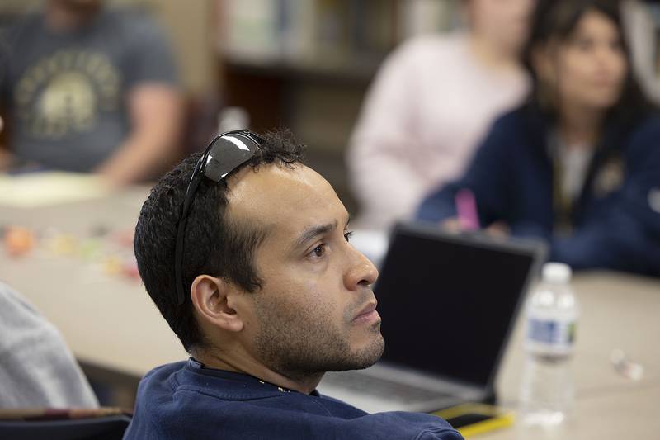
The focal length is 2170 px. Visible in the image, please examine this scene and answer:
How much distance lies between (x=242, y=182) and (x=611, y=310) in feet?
7.98

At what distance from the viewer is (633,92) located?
502 centimetres

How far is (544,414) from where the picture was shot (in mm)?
2998

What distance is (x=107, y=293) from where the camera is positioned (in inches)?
166

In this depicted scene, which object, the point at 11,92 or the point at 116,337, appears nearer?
the point at 116,337

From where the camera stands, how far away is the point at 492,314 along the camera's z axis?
3219 mm

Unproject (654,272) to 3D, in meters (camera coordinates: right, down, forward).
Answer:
(0.73, 0.12, 4.87)

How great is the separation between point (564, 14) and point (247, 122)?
578 centimetres

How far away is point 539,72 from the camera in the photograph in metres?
5.32

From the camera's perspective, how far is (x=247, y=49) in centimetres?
1019

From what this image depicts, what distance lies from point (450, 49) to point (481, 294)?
344cm

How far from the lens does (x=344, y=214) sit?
2.02 metres

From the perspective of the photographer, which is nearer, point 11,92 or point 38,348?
point 38,348

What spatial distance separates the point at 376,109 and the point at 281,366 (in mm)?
4723

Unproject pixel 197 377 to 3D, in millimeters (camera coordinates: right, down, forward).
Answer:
(-118, 140, 1927)

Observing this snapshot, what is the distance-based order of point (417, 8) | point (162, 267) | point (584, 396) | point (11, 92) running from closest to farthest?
1. point (162, 267)
2. point (584, 396)
3. point (11, 92)
4. point (417, 8)

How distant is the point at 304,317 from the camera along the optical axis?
6.35 ft

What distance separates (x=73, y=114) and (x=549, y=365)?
419 centimetres

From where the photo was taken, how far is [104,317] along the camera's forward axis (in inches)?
153

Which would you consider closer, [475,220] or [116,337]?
[116,337]

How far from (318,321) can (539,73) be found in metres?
3.45

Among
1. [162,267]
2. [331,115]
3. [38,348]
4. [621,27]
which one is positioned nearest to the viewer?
[162,267]

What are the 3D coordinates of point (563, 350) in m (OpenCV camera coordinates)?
(0.34, 0.19, 3.19)
